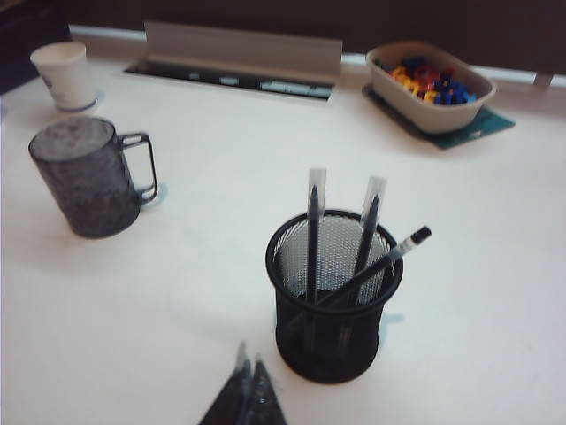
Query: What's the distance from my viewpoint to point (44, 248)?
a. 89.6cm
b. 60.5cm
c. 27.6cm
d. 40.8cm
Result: d. 40.8cm
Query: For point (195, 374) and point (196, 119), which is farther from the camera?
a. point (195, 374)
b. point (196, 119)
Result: b. point (196, 119)
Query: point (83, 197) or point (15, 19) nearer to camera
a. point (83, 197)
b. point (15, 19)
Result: a. point (83, 197)
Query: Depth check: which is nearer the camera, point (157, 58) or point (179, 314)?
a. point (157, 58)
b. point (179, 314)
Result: b. point (179, 314)
